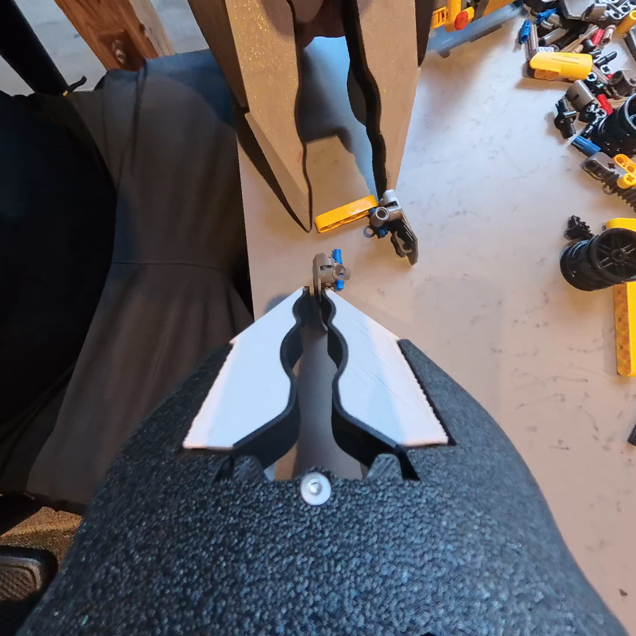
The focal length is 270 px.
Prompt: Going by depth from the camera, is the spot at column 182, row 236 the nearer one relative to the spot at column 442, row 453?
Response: nope

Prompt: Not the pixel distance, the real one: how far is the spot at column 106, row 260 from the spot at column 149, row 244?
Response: The distance is about 4.2 centimetres.

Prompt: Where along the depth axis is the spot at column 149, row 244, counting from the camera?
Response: Depth: 25.0 centimetres.

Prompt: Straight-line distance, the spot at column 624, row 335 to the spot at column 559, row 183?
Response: Around 9.9 centimetres.

